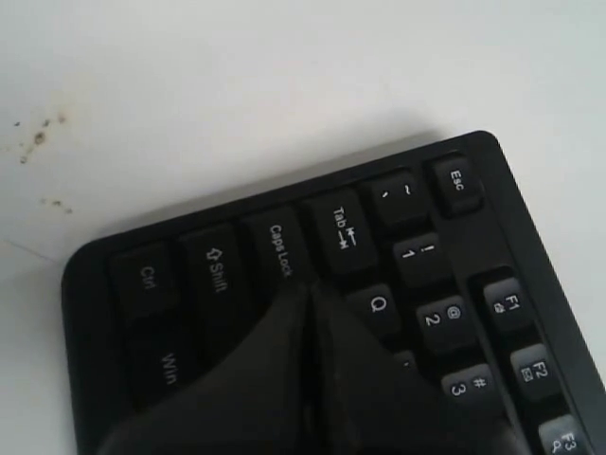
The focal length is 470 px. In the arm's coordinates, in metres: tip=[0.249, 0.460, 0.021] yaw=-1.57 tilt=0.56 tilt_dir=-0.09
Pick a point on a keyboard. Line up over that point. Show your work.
Keyboard: at (421, 234)
Going straight down, the gripper lands at: (299, 332)
Gap right in the image ≈ 0.034 m
Gap up in the image ≈ 0.030 m
Image right, in the arm's axes = (cos(yaw), sin(yaw)) = (cos(-1.57), sin(-1.57)) = (0.001, -1.000)
Image up, in the arm's axes = (-sin(yaw), cos(yaw)) = (1.000, 0.001)
Move = gap right · image right + gap up · image up = 0.034 · (0.001, -1.000) + 0.030 · (1.000, 0.001) = (0.030, -0.034) m
Target = tip + move = (0.249, 0.460) + (0.030, -0.034) = (0.279, 0.426) m
Length of the move = √(0.030² + (-0.034)²) = 0.045 m
Lined up to begin with (within 0.02 m)? 0.045 ≥ 0.02, so no
